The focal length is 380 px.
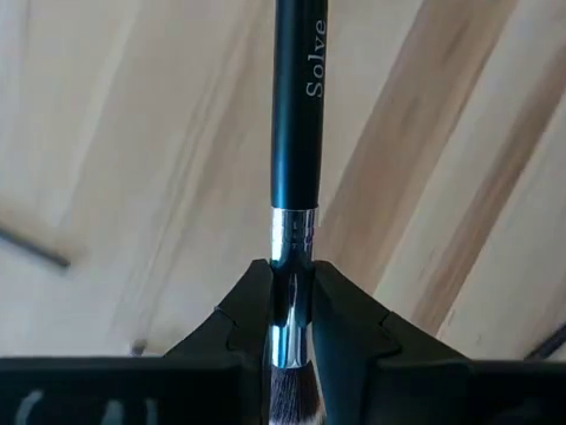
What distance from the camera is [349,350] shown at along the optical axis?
72mm

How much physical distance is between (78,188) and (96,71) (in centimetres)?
6.4

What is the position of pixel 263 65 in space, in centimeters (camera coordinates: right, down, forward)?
(-1.0, -7.7, 20.0)

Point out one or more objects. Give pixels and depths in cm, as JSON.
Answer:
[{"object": "makeup brush", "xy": [295, 142], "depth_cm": 8.9}, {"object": "wood table", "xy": [119, 142], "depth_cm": 20.3}]

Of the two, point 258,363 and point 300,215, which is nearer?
point 258,363

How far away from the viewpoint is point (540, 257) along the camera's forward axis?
0.216 m

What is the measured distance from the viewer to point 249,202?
0.209 m

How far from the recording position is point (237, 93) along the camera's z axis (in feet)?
0.662

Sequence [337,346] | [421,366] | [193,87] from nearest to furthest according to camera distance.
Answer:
[421,366]
[337,346]
[193,87]

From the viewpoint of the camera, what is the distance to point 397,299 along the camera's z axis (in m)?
0.217

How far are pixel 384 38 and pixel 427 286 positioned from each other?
0.135m

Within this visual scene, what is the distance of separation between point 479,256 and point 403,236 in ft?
0.142

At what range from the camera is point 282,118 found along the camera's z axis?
0.089 meters

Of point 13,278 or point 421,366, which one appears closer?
point 421,366

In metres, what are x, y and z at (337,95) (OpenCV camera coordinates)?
(0.029, -0.062, 0.203)

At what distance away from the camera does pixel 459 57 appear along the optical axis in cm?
20.2

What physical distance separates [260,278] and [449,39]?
17.7 centimetres

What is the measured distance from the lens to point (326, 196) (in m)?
0.209
